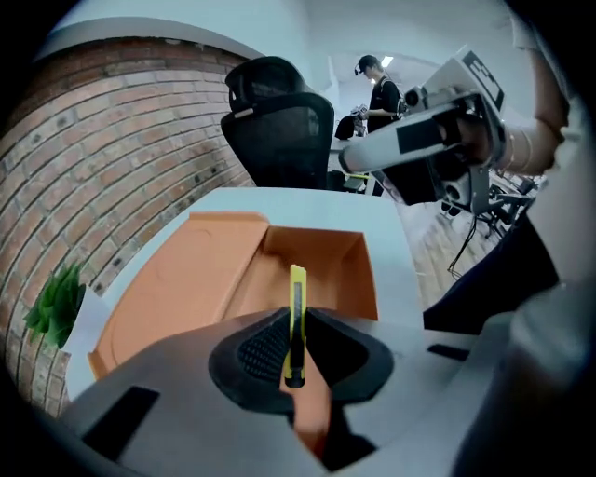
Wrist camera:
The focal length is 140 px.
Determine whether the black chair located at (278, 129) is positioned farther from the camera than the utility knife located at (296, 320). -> yes
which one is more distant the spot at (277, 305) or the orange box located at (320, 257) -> the orange box located at (320, 257)
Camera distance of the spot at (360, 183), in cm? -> approximately 70 centimetres
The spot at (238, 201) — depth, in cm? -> approximately 39 centimetres
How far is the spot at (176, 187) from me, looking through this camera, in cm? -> approximately 45 centimetres
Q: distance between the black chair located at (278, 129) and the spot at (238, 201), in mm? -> approximately 275 millimetres
